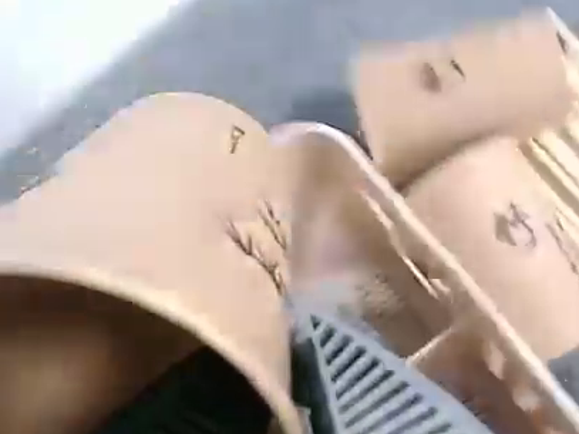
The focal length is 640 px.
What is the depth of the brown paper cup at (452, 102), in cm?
26.0
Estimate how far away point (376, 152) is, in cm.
27.5
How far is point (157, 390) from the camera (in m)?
0.103
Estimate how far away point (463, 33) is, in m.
0.353
